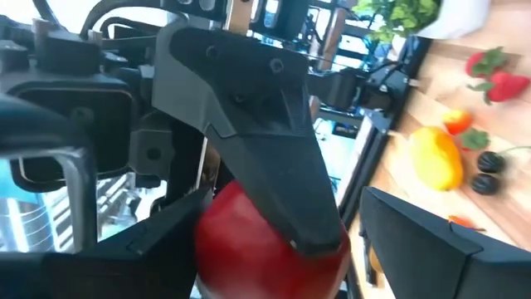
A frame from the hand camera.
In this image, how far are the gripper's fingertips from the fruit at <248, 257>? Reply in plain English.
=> 0.046 meters, roughly.
